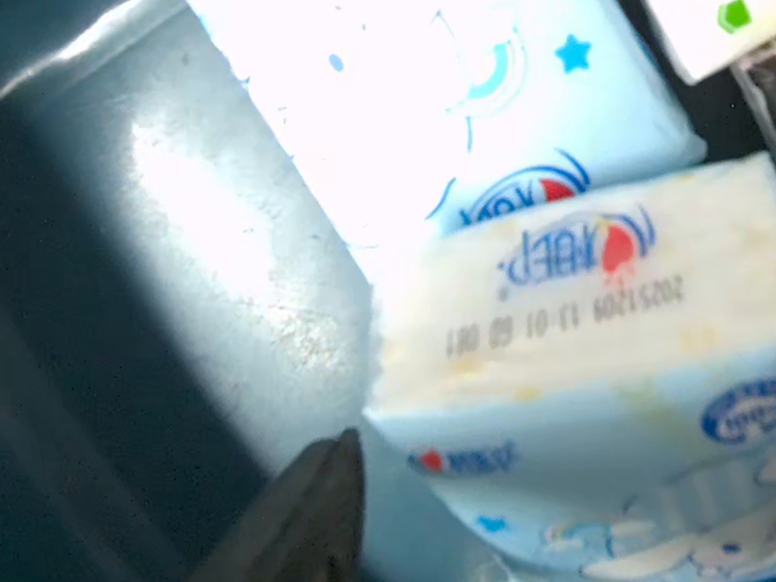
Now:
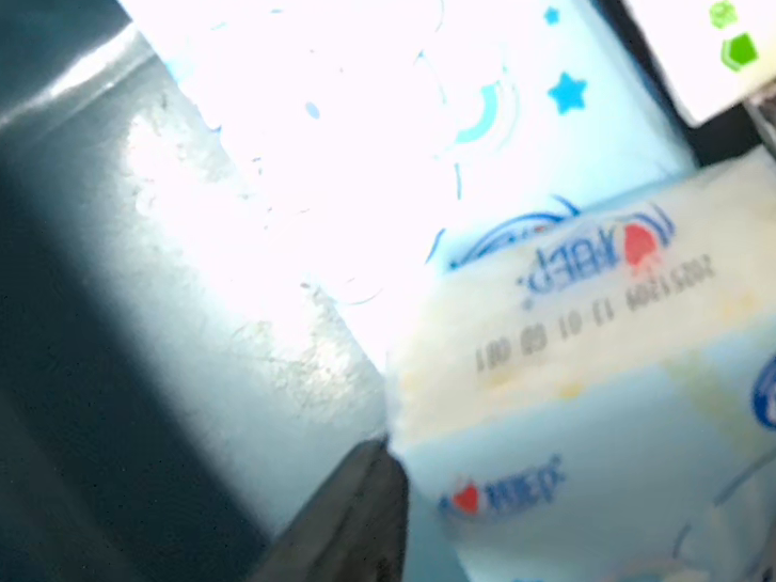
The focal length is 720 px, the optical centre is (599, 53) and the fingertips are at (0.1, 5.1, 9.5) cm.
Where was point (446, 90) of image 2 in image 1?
[460, 47]
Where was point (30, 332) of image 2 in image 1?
[50, 275]
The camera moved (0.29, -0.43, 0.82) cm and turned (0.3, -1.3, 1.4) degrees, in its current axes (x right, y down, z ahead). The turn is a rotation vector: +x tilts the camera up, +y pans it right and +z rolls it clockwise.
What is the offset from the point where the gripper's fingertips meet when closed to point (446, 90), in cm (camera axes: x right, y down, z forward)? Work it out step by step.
In image 1: (460, 47)
Lens distortion: small, but non-square pixels can throw off triangulation
Estimated depth: about 9.3 cm
Right of the camera = (x - centre x) * depth / focal length = (446 - 599) * 9.3 / 720 = -2.0 cm
Down from the camera = (y - centre y) * depth / focal length = (90 - 53) * 9.3 / 720 = 0.5 cm
Offset = (right, down, depth) - fingertips = (-2.0, 0.5, 9.3) - (0.1, 5.1, 9.5) = (-2.1, -4.6, -0.2) cm
Is that point where the fingertips would close? no
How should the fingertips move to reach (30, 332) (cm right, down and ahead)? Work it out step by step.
In image 1: (50, 275)
Lens distortion: small
Corrected for the turn = (50, 275) rotated by (-0.3, 1.3, -1.4) degrees = (80, 288)
Parallax in x = 80 - 30 = 50 px
Pixels from centre = 80 - 599 = -519 px
Depth = (focal length * move right - pixels from centre * move ahead) / parallax = (720 * 0.29 - (-519) * 0.82) / 50 = (208.8 - (-425.58)) / 50 = 634.38 / 50 = 12.7 cm
Right of the camera: about -10.1 cm
Down from the camera: about 4.6 cm
Offset = (right, down, depth) - fingertips = (-10.1, 4.6, 12.7) - (0.1, 5.1, 9.5) = (-10.2, -0.5, 3.2) cm
Is that point where the fingertips would close? no
